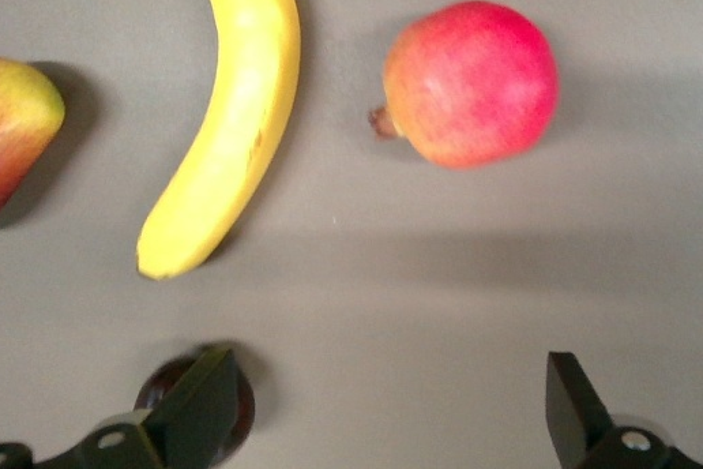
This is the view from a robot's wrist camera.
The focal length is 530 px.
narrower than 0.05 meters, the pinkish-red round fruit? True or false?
false
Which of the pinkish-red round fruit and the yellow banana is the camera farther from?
the yellow banana
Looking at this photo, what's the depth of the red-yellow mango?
approximately 0.252 meters
